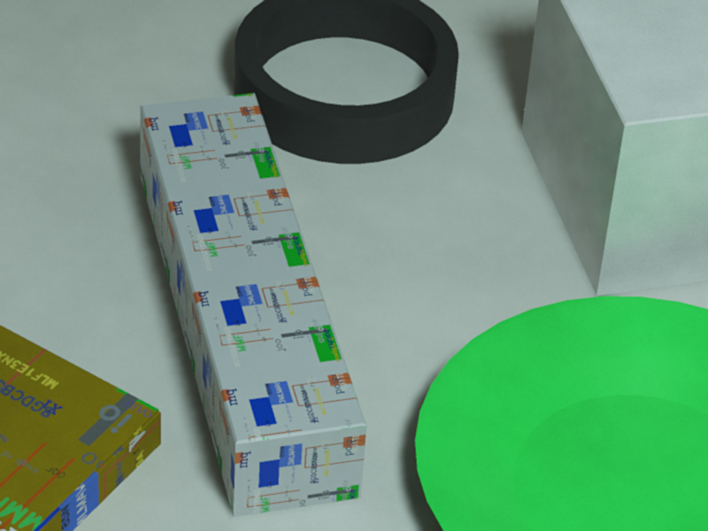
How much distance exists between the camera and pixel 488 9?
109.0cm

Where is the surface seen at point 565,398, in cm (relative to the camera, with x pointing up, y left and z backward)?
(-4.9, -7.8, -90.8)

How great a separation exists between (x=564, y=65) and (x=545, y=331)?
4.37 inches

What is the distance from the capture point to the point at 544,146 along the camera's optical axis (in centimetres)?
99.7

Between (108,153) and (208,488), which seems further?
(108,153)

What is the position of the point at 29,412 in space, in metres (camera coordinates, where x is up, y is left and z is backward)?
(-0.052, 0.115, -0.872)

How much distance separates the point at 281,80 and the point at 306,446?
24.3 centimetres

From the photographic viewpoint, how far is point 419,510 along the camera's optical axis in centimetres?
87.1

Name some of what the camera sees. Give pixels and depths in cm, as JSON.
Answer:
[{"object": "box", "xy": [250, 307], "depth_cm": 88.7}]

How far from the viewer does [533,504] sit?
0.870 metres

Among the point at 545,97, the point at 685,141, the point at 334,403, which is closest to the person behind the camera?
the point at 334,403

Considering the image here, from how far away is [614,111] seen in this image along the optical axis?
0.907m

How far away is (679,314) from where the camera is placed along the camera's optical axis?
92.4 cm

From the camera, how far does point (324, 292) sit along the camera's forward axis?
95.1cm

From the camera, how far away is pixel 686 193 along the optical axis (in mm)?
930

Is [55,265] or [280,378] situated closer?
[280,378]

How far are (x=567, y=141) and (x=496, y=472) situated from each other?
0.155 meters

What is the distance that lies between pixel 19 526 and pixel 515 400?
189 millimetres
